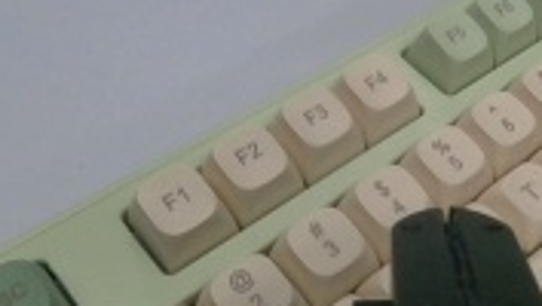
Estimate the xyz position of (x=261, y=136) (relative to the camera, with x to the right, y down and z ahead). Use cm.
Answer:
(-0.2, -0.4, 15.6)

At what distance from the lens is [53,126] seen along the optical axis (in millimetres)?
217

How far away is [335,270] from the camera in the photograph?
0.450ft

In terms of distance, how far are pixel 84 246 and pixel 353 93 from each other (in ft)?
0.233

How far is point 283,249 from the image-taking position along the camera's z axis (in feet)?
0.462

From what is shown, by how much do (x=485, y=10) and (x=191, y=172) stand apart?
0.093 metres

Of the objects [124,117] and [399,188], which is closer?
[399,188]

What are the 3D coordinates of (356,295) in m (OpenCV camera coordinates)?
(0.018, 0.030, 0.140)

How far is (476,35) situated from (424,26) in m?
0.017

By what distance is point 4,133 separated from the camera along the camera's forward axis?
21.7 centimetres

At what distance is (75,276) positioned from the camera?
146mm

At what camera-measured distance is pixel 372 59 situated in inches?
6.70

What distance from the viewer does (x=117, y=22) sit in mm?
249

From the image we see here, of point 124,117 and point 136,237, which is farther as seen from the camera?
point 124,117

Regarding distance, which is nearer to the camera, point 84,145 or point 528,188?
point 528,188

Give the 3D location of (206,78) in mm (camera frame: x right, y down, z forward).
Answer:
(-20, -24, 228)

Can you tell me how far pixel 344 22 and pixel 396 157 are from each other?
9.3cm

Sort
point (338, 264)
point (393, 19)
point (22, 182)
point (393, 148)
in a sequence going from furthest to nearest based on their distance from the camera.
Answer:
point (393, 19) > point (22, 182) > point (393, 148) > point (338, 264)

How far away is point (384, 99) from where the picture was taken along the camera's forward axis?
16.3 centimetres

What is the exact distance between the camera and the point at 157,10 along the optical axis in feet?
0.826

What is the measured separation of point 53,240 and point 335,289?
0.204 ft

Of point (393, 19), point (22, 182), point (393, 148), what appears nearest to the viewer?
point (393, 148)

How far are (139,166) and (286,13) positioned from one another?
8.2cm
